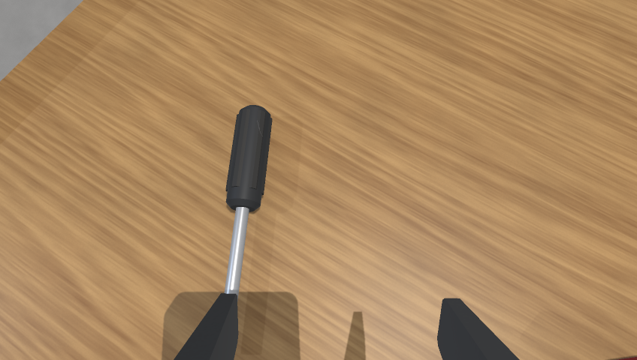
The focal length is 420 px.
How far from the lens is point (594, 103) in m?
0.273

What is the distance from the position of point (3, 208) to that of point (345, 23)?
0.252 m

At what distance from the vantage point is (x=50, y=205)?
0.840 ft

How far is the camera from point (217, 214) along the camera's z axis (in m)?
0.252

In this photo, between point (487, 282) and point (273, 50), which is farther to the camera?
point (273, 50)

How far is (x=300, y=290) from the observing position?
0.771 ft

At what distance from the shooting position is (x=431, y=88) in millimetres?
280

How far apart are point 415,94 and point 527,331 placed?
15.6 cm

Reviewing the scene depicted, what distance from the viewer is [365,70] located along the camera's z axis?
286 millimetres

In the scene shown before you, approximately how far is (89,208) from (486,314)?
23.9 centimetres

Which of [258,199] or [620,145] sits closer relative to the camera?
[258,199]

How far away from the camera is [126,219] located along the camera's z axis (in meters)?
0.252

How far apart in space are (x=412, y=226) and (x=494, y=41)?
149 millimetres

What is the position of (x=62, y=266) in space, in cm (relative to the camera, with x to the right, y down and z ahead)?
(-14.8, 5.0, 24.3)

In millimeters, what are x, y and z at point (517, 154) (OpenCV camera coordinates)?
(124, -16, 261)

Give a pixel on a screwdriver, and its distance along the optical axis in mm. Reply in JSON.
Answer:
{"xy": [246, 181], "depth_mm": 237}

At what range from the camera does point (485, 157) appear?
0.857 ft
